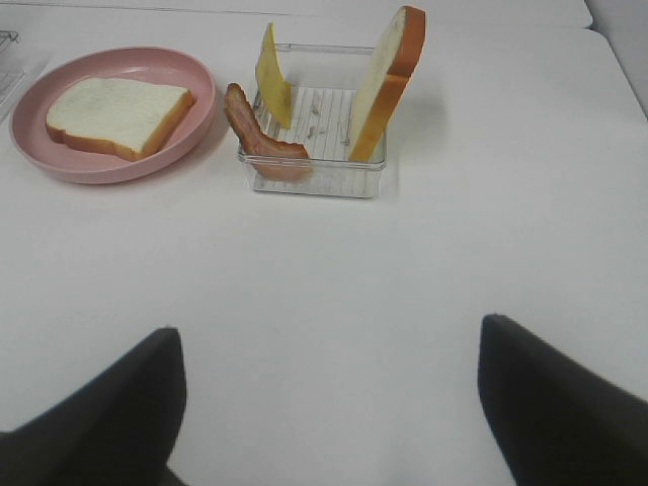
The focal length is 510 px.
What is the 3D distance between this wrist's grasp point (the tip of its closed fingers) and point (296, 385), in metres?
0.255

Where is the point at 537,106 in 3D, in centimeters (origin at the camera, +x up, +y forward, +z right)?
(13.0, 56.4, 23.6)

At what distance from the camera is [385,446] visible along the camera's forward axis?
33.3 centimetres

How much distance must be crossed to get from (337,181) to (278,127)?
115mm

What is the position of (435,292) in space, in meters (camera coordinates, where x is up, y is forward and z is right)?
(-0.055, 0.409, 0.090)

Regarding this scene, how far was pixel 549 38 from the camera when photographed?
0.651m

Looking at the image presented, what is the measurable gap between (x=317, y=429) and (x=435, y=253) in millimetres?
178

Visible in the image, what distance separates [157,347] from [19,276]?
38.9 cm

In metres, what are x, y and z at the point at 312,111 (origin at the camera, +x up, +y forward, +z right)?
(0.125, 0.561, -0.013)

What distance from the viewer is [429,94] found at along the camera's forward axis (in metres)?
0.581

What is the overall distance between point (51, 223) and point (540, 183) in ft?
1.495

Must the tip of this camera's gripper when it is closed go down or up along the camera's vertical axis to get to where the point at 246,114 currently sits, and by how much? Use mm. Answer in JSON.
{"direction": "up", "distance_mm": 129}

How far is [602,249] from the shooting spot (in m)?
0.436

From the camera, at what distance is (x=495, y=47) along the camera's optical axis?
64.0 cm

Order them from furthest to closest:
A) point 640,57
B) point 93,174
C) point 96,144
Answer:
point 640,57, point 96,144, point 93,174

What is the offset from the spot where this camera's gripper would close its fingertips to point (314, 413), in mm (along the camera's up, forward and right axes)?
(-98, 227, -7)

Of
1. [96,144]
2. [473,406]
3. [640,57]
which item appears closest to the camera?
[473,406]

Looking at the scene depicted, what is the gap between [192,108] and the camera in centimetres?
55.1

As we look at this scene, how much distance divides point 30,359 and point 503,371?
37.7 cm

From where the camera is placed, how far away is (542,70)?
60.7 centimetres

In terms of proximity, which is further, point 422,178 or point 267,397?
point 422,178

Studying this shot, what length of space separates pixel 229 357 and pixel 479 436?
0.181 metres

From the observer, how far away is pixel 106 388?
89 millimetres

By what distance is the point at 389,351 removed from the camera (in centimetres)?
37.6

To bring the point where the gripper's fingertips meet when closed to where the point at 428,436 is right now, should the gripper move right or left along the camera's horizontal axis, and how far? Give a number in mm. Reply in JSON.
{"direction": "right", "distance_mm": 69}

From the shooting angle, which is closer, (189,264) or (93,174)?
(189,264)

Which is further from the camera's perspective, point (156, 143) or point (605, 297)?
point (156, 143)
